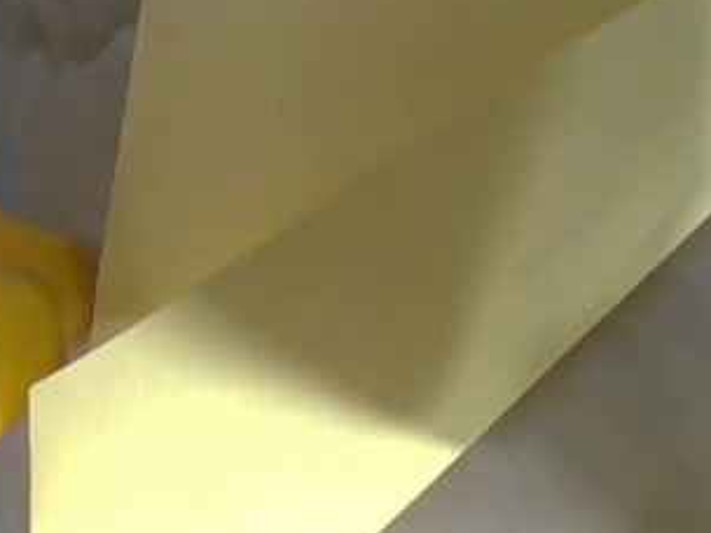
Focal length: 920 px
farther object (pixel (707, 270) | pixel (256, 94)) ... Pixel (256, 94).
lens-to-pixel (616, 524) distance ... 99 mm.
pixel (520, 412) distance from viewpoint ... 105 mm.
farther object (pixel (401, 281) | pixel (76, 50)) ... Pixel (76, 50).
